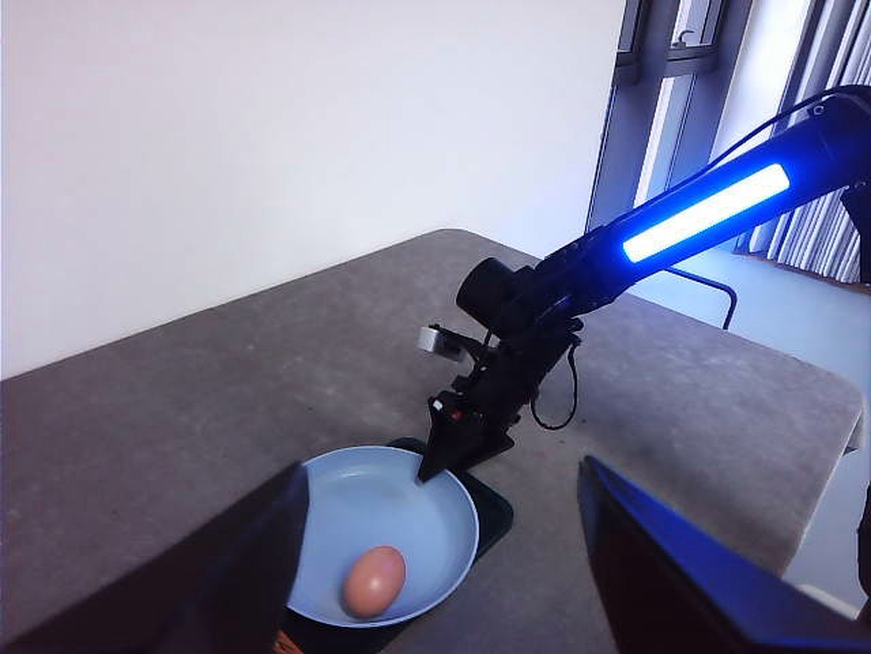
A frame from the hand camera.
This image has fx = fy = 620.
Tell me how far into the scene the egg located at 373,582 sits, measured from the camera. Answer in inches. Approx. 19.8 in
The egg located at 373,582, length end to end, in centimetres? Approx. 6.2 cm
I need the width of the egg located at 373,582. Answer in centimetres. Approx. 4.4 cm
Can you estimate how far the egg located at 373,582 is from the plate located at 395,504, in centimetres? Approx. 11.5 cm
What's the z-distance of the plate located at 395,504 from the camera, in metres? Approx. 0.614 m
